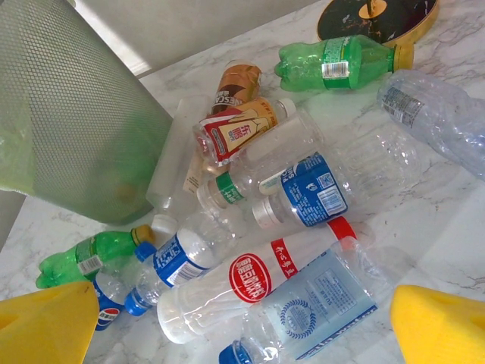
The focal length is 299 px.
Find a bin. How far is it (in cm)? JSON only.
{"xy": [83, 113], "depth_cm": 32.4}
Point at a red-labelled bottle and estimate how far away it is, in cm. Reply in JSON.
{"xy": [250, 280], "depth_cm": 27.3}
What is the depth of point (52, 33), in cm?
29.2
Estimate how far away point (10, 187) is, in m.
0.306
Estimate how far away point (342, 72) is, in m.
0.349
